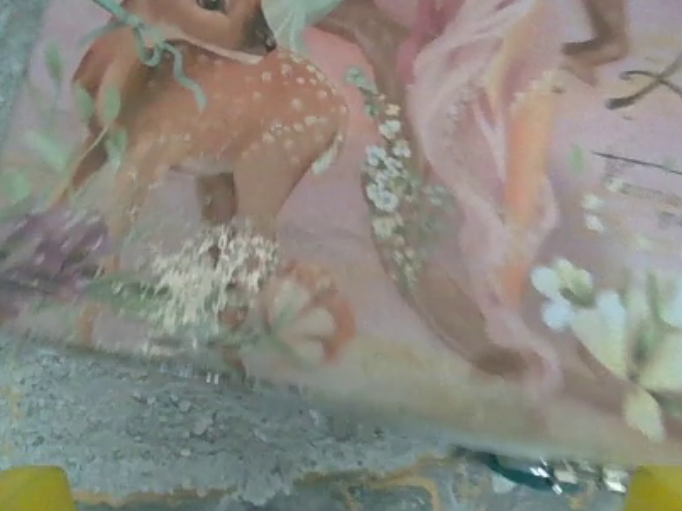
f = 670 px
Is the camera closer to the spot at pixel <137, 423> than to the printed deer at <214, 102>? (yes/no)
no

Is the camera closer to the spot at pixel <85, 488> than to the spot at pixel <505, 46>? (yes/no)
no

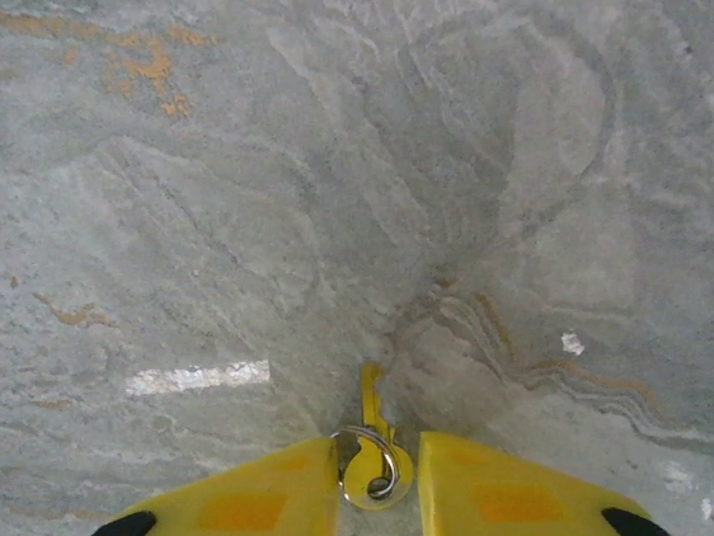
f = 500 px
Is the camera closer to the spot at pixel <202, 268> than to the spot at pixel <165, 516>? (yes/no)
no

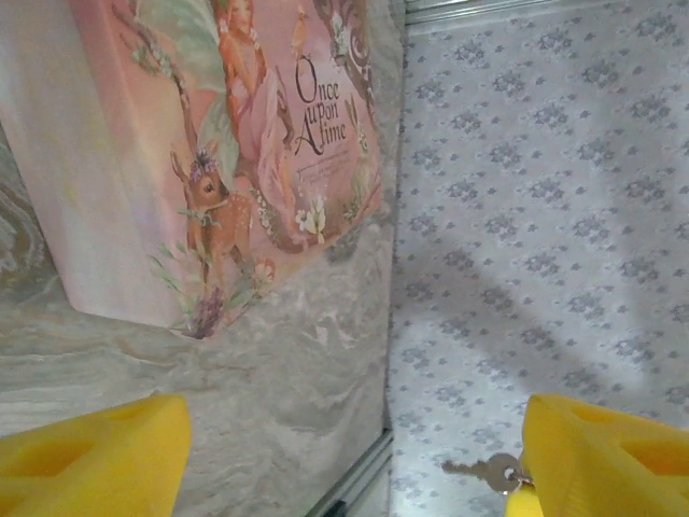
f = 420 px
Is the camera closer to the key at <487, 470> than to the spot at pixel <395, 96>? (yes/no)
yes

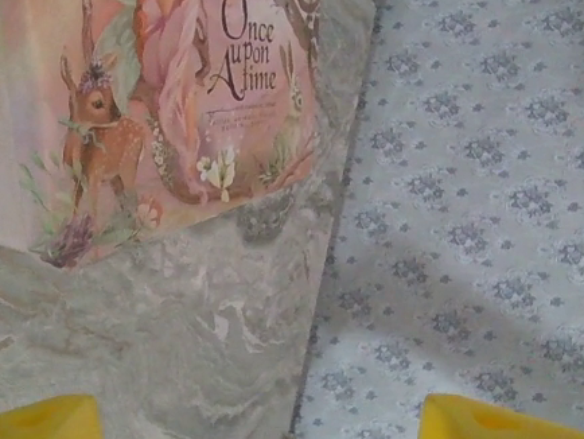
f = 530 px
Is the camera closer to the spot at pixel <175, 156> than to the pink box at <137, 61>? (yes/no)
no

